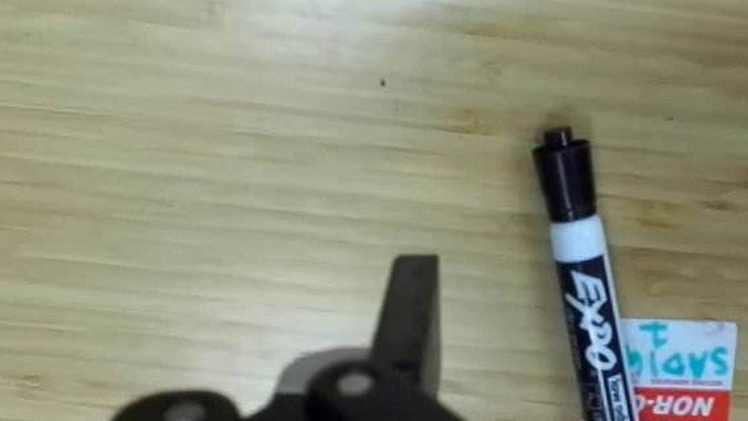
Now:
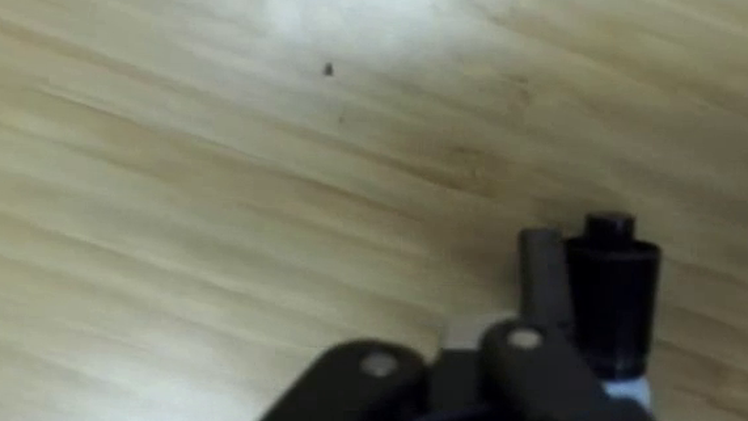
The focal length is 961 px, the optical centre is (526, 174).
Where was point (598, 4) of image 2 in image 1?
[525, 10]
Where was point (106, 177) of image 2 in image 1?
[274, 170]
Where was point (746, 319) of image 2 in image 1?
[654, 171]
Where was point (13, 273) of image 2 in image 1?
[236, 234]
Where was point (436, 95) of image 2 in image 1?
[445, 82]
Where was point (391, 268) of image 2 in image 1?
[442, 186]
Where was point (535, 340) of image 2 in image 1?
on the gripper
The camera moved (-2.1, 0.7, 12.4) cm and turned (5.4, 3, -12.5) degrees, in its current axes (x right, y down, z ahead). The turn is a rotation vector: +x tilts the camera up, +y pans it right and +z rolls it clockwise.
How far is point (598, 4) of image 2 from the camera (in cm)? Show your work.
Match in image 1: (525, 10)
Lens distortion: small
With the camera's turn undone = (525, 10) rotated by (-5.4, -3, 12.5) degrees = (501, 99)
Shift in x = 501 - 598 = -97 px
Pixels from centre = 501 - 526 = -25 px
Depth = (focal length * move right - pixels from centre * move ahead) / shift = (961 * (-2.1) - (-25) * 12.4) / (-97) = (-2018.1 - (-310)) / (-97) = -1708.1 / (-97) = 17.6 cm
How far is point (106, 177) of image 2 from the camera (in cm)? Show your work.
Match in image 1: (274, 170)
Lens distortion: small
With the camera's turn undone = (274, 170) rotated by (-5.4, -3, 12.5) degrees = (216, 200)
Shift in x = 216 - 106 = 110 px
Pixels from centre = 216 - 526 = -310 px
Depth = (focal length * move right - pixels from centre * move ahead) / shift = (961 * (-2.1) - (-310) * 12.4) / 110 = (-2018.1 - (-3844)) / 110 = 1825.9 / 110 = 16.6 cm
